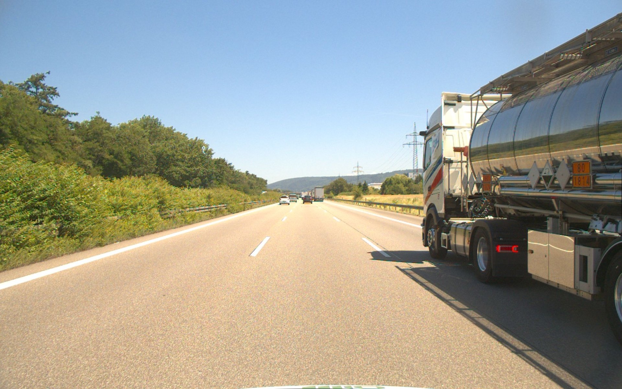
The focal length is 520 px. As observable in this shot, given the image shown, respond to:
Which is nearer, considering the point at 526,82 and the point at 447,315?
the point at 447,315

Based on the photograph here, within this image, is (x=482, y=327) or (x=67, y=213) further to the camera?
(x=67, y=213)

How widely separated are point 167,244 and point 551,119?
12.2 meters

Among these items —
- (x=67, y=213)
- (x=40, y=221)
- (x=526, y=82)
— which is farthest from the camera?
(x=67, y=213)

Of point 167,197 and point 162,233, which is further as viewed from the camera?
point 167,197

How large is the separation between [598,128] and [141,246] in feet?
41.6

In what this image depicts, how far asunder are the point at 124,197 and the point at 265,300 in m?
12.5

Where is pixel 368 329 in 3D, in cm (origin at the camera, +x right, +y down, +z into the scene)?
(61, 154, 610)

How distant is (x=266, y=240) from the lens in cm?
1802

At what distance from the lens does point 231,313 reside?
22.5 ft

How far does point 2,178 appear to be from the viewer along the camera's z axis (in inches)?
460

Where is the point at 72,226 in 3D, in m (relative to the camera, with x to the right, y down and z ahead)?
(-6.35, 0.87, 13.61)

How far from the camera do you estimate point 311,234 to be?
20883mm

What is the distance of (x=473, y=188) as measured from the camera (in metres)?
11.5

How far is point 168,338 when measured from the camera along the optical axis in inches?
222

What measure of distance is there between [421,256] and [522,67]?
19.7ft

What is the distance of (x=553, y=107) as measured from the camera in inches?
292

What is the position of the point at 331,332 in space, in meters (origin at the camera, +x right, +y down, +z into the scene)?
(0.18, 1.54, 6.00)

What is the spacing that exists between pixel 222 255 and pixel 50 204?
4467 mm

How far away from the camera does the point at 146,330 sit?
598 cm

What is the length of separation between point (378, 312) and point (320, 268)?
437 centimetres

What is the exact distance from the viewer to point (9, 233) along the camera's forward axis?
34.6ft

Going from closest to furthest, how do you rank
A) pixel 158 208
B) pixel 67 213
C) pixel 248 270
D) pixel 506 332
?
pixel 506 332 → pixel 248 270 → pixel 67 213 → pixel 158 208
